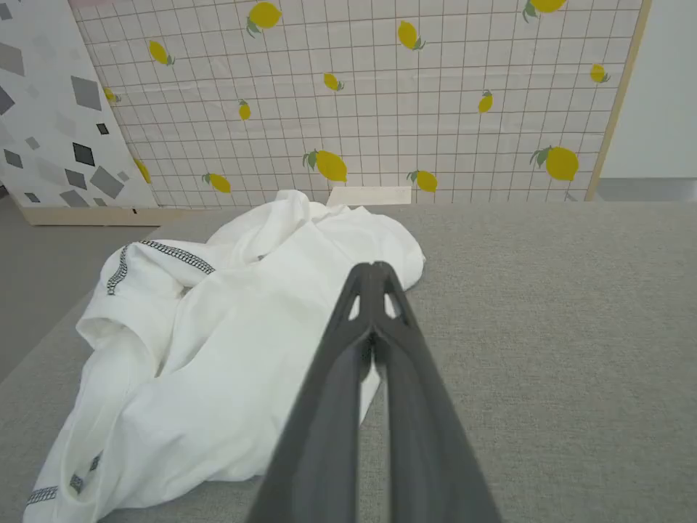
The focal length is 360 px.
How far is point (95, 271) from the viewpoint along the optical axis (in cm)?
105.2

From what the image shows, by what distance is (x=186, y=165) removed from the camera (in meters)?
1.030

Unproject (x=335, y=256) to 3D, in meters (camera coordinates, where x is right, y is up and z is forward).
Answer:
(-0.010, 0.005, 0.260)

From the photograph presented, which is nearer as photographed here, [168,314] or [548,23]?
[168,314]

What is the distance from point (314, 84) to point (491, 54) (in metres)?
0.404

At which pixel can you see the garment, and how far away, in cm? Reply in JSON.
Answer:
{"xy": [223, 349], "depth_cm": 21.7}

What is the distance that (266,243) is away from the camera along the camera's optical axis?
280mm

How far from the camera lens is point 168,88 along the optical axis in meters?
0.896

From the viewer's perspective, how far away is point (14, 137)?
40.92 inches

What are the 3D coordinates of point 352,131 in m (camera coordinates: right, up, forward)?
(0.009, 0.334, 0.898)

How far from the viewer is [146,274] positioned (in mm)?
257

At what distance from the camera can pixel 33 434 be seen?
24.9 cm

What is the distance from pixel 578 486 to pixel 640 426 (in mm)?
56

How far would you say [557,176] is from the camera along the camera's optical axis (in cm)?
88.8

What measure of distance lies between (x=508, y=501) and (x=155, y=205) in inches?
47.91

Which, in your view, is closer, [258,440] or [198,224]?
[258,440]

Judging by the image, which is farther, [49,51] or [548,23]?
[49,51]

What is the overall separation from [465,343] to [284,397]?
5.17 inches
